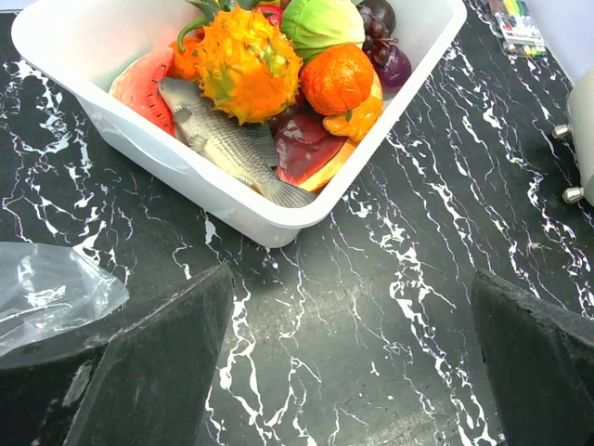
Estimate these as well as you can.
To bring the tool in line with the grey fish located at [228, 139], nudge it left.
